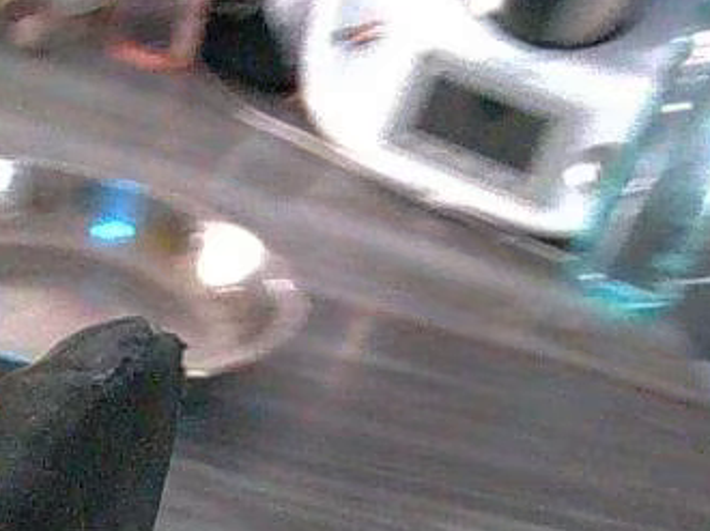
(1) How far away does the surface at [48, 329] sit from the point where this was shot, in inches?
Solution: 11.8 inches
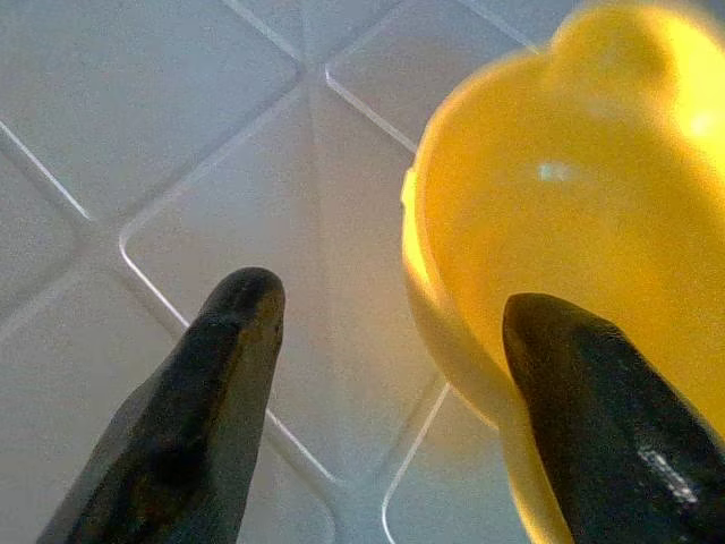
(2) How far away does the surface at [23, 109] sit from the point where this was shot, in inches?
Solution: 6.0 inches
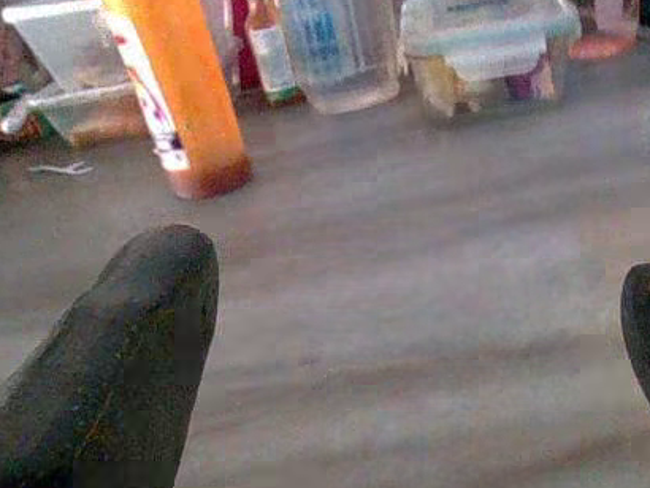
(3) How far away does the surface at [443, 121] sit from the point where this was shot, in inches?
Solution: 16.3 inches
